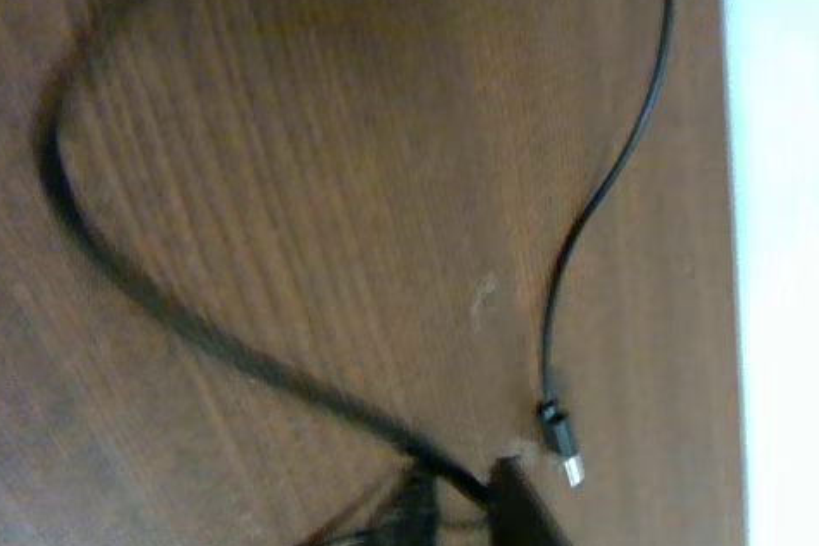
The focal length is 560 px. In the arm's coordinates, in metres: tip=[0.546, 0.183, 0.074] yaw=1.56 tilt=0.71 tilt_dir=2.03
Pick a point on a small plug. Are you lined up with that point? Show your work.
Small plug: at (561, 440)
Spot straight below the gripper: (297, 367)
Offset right in the picture ≈ 0.105 m
Offset up in the picture ≈ -0.048 m
Picture right, in the arm's axes = (cos(yaw), sin(yaw)) = (cos(1.56), sin(1.56)) = (0.011, 1.000)
Picture up, in the arm's axes = (-sin(yaw), cos(yaw)) = (-1.000, 0.011)
Move = offset right · picture right + offset up · picture up = 0.105 · (0.011, 1.000) + (-0.048) · (-1.000, 0.011) = (0.049, 0.104) m
New position = tip + move = (0.546, 0.183) + (0.049, 0.104) = (0.595, 0.287) m
Distance to move = √(0.049² + 0.104²) = 0.115 m
Lined up (within 0.02 m)? 0.115 ≥ 0.02, so no
